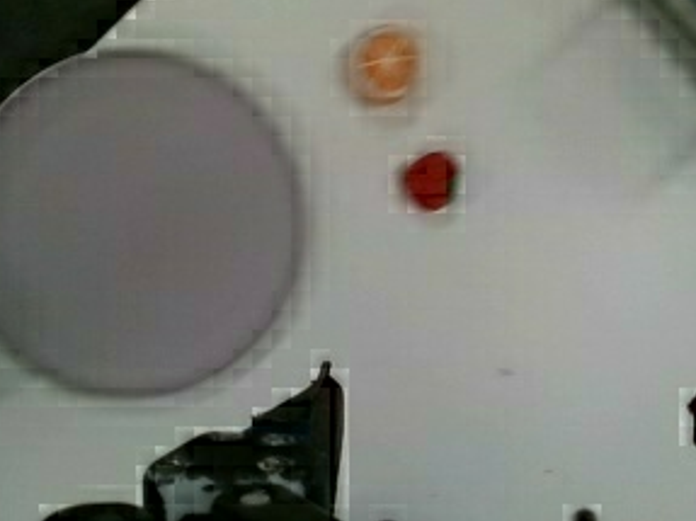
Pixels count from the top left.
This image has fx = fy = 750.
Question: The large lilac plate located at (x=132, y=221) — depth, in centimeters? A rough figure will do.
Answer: 55 cm

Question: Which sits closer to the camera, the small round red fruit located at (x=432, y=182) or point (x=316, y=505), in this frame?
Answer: point (x=316, y=505)

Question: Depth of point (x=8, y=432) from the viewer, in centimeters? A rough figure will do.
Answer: 57 cm

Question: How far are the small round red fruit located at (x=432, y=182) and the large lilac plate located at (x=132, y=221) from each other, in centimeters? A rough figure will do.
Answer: 22 cm

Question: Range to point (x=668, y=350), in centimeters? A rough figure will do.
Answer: 54 cm

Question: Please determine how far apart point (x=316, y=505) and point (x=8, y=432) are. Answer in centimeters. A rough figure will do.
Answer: 53 cm

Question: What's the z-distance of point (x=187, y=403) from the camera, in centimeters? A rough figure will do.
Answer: 56 cm

